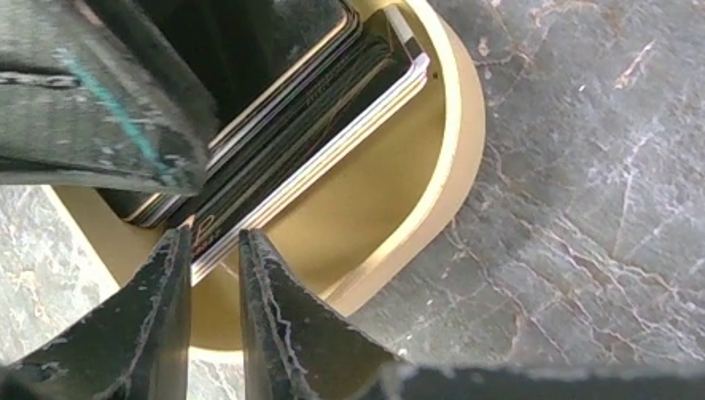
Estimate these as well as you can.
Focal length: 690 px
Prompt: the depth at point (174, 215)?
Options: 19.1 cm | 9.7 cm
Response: 19.1 cm

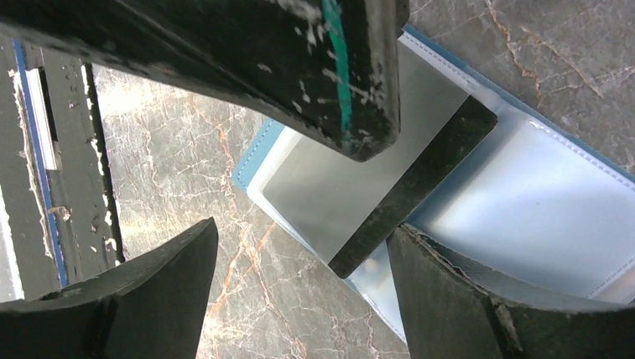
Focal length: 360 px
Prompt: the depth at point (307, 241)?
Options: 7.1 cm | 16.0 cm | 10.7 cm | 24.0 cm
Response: 16.0 cm

